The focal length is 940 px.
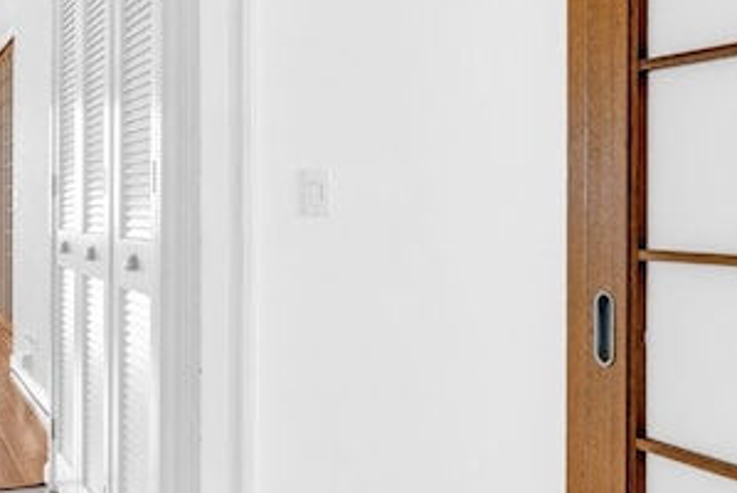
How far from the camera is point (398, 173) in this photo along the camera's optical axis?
234cm

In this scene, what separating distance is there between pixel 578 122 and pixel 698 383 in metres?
0.38

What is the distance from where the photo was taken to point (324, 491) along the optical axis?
2279mm

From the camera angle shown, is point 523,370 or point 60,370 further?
point 60,370

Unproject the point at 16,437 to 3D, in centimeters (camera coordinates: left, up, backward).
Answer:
(170, -92, -443)

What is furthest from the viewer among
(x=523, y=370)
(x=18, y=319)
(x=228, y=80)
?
(x=18, y=319)

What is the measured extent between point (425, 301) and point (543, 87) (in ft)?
2.19

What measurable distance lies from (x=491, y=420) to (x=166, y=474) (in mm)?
866

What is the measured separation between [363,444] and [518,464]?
1.57ft

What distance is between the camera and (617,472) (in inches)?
49.4

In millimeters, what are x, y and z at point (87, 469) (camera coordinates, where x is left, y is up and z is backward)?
(951, -752, -3129)

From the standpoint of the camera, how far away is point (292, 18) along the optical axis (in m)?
2.19

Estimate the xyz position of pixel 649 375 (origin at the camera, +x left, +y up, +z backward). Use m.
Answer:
(-0.35, -0.16, -1.23)

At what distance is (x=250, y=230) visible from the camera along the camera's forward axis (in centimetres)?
213

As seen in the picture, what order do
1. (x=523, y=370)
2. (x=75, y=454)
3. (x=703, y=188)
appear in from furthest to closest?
(x=75, y=454)
(x=523, y=370)
(x=703, y=188)

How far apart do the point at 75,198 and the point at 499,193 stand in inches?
61.1

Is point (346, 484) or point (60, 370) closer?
point (346, 484)

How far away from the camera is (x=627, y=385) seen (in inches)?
48.6

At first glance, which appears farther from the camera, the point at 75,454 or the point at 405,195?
the point at 75,454

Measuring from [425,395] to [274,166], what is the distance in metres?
0.70

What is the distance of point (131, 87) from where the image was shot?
2531 mm

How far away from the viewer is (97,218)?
2927 mm

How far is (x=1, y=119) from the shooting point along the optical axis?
8474 millimetres
